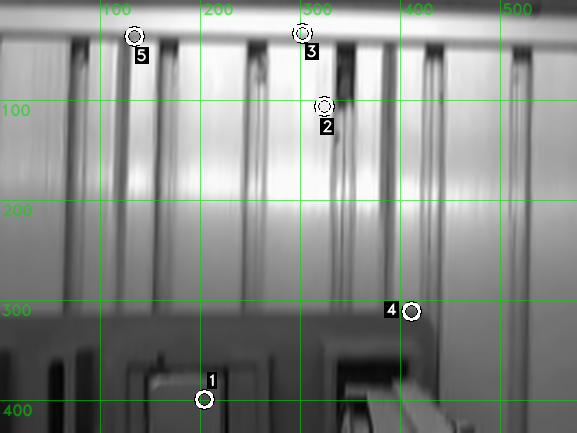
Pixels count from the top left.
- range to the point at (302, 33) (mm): 399
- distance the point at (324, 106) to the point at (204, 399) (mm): 140
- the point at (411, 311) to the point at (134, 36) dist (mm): 176
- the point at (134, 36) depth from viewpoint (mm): 406
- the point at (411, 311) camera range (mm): 376
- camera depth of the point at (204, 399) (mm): 370
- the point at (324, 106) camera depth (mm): 396
